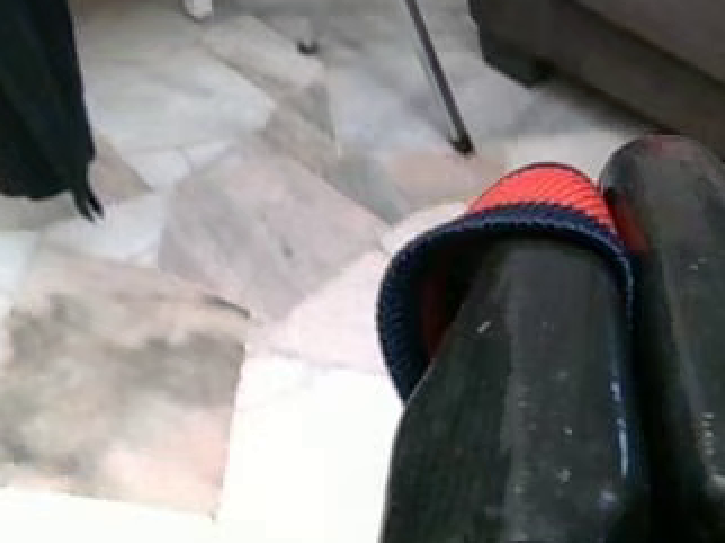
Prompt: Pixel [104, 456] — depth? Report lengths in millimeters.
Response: Depth: 1037 millimeters.

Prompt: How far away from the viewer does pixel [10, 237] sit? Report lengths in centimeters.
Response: Estimated at 130.2 centimeters.

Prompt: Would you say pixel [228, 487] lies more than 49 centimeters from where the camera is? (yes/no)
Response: yes

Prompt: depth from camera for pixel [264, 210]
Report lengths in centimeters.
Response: 131.8 centimeters from the camera.

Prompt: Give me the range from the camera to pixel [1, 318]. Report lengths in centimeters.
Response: Depth: 119.5 centimeters.

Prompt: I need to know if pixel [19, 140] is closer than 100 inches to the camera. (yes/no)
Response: yes

